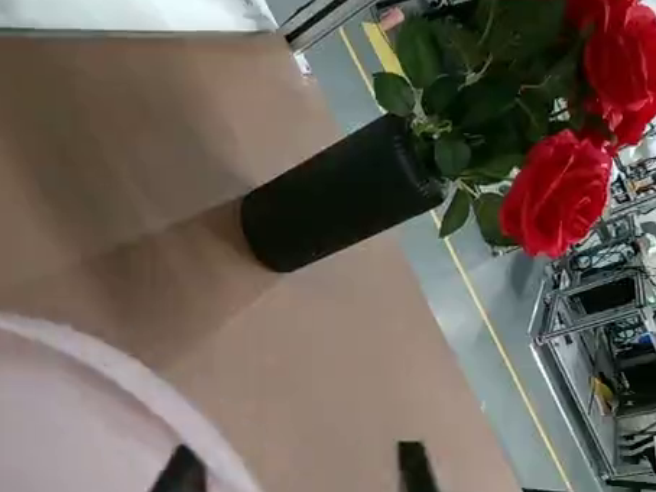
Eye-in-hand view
Between pixel x=337, y=436 and pixel x=10, y=122, the greater distance from the camera belongs to pixel x=337, y=436.
Between pixel x=133, y=243 and pixel x=74, y=478, the greater distance from the camera belongs to pixel x=133, y=243.
Between pixel x=561, y=80 and pixel x=216, y=65, the greater distance from the camera belongs to pixel x=216, y=65.
From the lens, pixel x=93, y=97 is about 0.48 meters away.
The straight-line distance between pixel x=133, y=243 and pixel x=561, y=80 is 0.36 meters.
The segment joining pixel x=216, y=65 and pixel x=337, y=436 has a length of 0.42 meters.
From pixel x=93, y=97 to pixel x=10, y=122 it is 0.09 meters.
